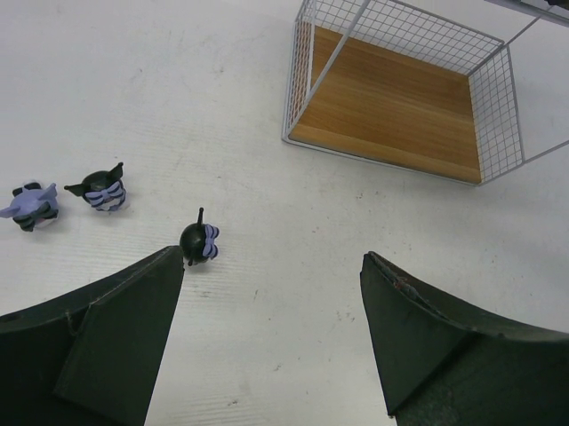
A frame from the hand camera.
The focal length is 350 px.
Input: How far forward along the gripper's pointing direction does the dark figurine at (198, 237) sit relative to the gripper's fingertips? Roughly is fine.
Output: Approx. 10 centimeters.
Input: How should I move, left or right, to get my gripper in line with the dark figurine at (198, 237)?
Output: Left.
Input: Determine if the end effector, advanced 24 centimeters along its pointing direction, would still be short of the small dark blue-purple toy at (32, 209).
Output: No.
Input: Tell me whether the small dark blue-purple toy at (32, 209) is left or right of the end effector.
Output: Left.
